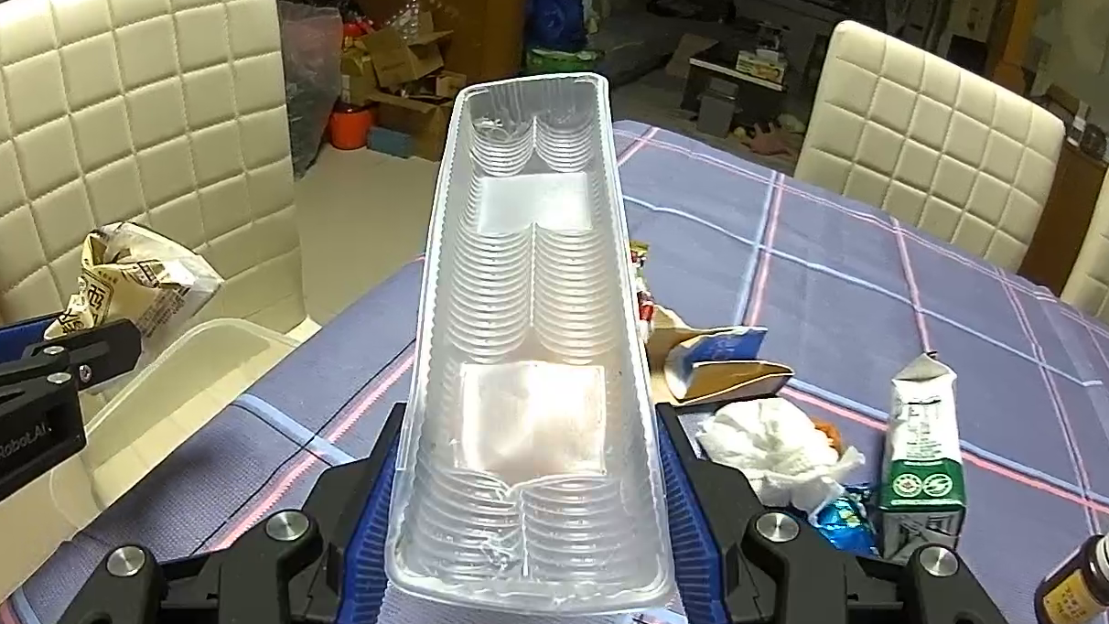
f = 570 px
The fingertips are 4 in off the table.
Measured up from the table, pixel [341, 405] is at 0 in.
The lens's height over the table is 8 in.
